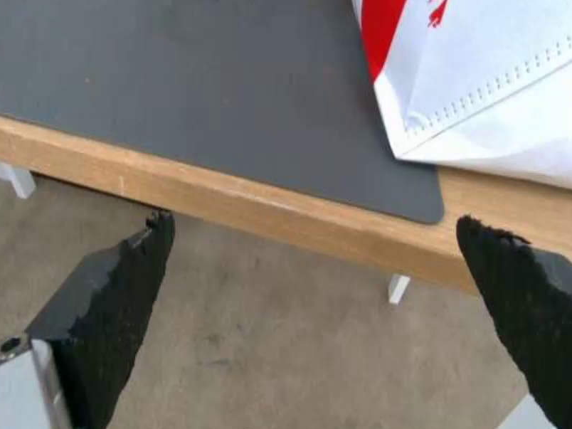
**Question:** What is the depth value of the surface at (242, 18)? (Unit: centimetres)
**Answer:** 33.0 centimetres.

**Question:** If you stretched a string from the surface at (161, 225) straight to the surface at (534, 8), how long would it be? (Unit: centimetres)
**Answer:** 19.2 centimetres.

**Question:** Please tell me the depth of the surface at (280, 330) as seen from the camera. (Unit: centimetres)
**Answer:** 100.8 centimetres.

**Question:** Now determine: the surface at (51, 212) or the surface at (534, 8), which is farther from the camera?
**Answer:** The surface at (51, 212).

**Question:** Need the farther of the surface at (413, 20) and the surface at (161, 225) from the camera.
**Answer:** The surface at (413, 20).

**Question:** Is the separation between the surface at (282, 97) and the camera under 10 centimetres? (Y/N)
**Answer:** N.

